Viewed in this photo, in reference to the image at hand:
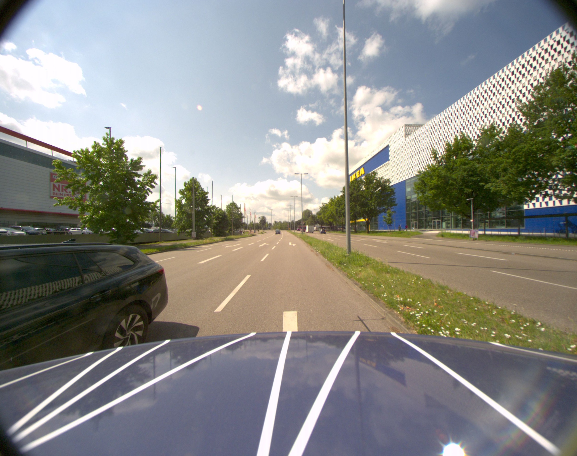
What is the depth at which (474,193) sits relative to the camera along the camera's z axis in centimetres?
2922

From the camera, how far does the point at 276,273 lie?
7665mm

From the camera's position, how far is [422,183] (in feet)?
95.7

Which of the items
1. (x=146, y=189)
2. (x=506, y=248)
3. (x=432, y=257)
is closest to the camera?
(x=432, y=257)

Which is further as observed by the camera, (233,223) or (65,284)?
(233,223)

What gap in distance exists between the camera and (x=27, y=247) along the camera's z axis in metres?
16.0

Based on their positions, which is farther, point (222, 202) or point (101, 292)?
point (222, 202)

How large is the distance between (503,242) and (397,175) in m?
51.3

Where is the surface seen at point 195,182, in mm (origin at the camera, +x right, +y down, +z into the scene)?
(-15941, -8010, 34304)

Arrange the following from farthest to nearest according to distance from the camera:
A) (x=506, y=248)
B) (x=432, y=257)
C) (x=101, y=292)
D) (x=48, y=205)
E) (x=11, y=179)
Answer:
(x=48, y=205)
(x=11, y=179)
(x=506, y=248)
(x=432, y=257)
(x=101, y=292)

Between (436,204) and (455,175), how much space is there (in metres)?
5.06

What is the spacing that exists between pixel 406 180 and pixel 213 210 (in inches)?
2185

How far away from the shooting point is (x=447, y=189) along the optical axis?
26747 mm

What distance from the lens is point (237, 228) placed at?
59739 millimetres

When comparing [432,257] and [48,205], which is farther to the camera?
[48,205]

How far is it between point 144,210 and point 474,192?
40.4m

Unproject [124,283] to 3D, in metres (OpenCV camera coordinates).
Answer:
(-2.15, 0.69, 2.64)

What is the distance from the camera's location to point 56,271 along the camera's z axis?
6.54 feet

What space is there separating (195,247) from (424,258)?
19.6 metres

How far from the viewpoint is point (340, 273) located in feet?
22.1

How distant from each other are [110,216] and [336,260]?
62.8ft

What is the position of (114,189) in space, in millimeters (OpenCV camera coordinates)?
(-15103, -3527, 17487)

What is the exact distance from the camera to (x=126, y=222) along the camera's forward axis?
18895mm
